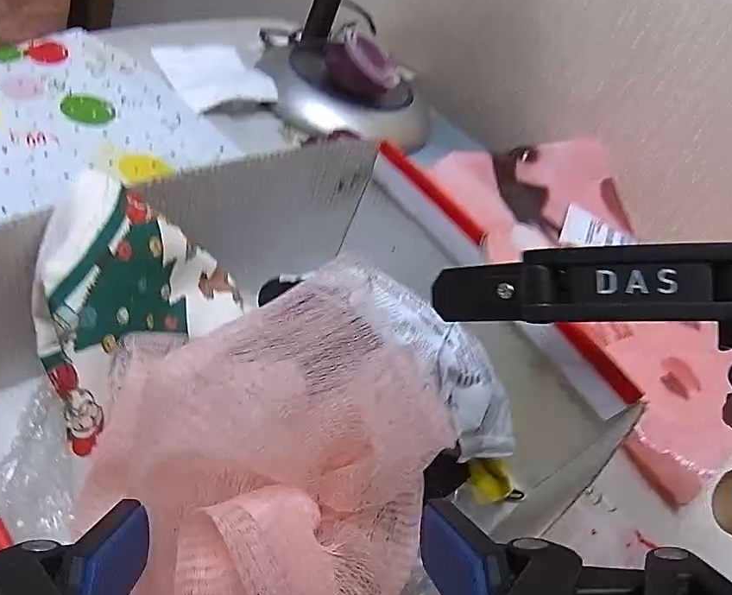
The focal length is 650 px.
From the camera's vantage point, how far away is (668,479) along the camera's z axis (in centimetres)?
40.2

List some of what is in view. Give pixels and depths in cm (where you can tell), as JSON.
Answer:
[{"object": "mesh sponge", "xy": [282, 473]}, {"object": "box", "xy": [256, 197], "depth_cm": 33.6}]

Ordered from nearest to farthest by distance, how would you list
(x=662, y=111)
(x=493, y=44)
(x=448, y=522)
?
1. (x=448, y=522)
2. (x=662, y=111)
3. (x=493, y=44)

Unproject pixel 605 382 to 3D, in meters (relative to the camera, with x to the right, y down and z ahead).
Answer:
(0.121, 0.040, 0.309)

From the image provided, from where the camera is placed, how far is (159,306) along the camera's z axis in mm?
256

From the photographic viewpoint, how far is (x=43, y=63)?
0.500 metres

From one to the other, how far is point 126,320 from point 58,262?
3.6cm

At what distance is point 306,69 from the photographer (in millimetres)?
568

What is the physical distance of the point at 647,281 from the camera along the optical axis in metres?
0.157

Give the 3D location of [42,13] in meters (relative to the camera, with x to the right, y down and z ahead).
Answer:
(-0.500, -0.472, 0.875)

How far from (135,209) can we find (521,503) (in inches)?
9.64

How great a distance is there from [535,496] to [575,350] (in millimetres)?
78

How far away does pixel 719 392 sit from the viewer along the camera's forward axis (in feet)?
1.596

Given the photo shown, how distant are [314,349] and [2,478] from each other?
20.1 centimetres

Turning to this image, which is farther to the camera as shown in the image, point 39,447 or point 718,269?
point 39,447

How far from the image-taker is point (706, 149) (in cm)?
56.9

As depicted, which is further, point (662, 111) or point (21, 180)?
point (662, 111)

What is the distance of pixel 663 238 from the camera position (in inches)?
24.96
